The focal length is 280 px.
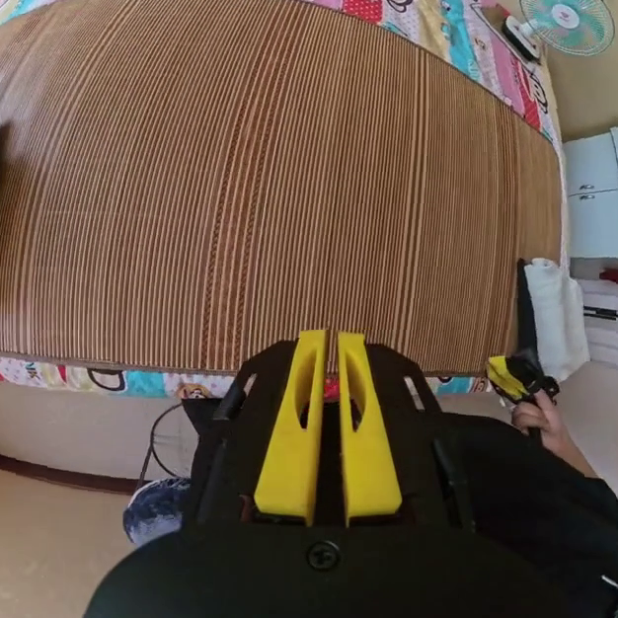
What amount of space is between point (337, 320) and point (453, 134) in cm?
55.0

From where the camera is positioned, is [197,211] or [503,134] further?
[503,134]

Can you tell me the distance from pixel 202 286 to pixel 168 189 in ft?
0.565

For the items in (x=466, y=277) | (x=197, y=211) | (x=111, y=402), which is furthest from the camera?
(x=111, y=402)

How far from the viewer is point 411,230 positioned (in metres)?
0.541

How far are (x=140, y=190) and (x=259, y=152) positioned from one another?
206 millimetres

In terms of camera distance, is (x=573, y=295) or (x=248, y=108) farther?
(x=573, y=295)

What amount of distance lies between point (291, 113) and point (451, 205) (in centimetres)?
39.7

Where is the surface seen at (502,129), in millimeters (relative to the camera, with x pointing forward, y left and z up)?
(610, -551, 556)

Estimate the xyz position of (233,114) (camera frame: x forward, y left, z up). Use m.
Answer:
(0.425, 0.139, 0.348)

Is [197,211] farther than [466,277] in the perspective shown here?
No

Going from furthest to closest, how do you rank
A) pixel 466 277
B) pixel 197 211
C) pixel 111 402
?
1. pixel 111 402
2. pixel 466 277
3. pixel 197 211

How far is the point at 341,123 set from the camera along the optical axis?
48.0 centimetres

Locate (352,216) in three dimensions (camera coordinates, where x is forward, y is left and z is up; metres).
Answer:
(0.502, -0.079, 0.173)

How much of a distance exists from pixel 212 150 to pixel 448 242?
512 millimetres

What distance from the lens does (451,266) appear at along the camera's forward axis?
57.9 centimetres

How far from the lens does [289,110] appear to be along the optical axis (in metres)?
0.453

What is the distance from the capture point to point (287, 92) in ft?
1.469

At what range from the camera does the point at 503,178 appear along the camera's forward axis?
0.617 meters

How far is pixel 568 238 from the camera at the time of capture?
70.2 centimetres

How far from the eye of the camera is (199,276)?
433 mm

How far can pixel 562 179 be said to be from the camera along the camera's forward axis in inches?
27.73

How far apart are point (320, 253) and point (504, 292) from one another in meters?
0.537
